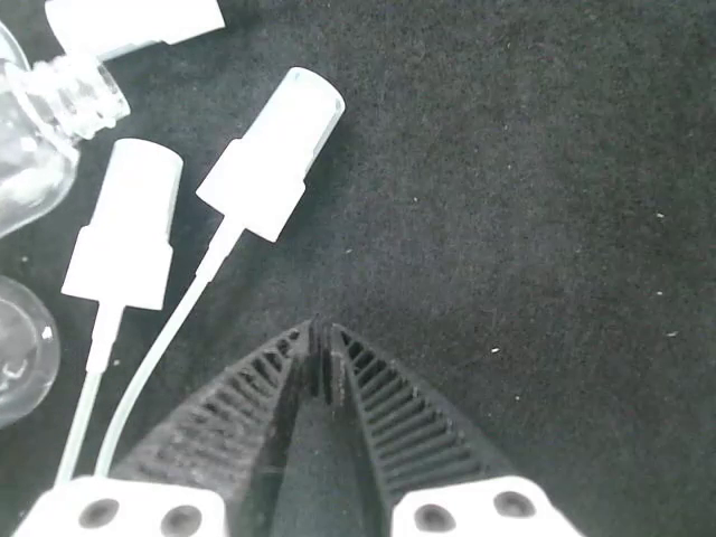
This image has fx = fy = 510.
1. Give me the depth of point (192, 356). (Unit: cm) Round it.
The camera is 14 cm from point (192, 356).
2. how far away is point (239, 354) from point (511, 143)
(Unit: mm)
It comes to 96 mm.
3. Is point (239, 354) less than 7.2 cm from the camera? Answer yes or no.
No
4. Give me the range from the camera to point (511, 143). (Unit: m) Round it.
0.14 m or so.
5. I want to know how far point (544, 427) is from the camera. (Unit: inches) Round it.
Around 5 in.
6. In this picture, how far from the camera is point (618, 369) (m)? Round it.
0.14 m or so.
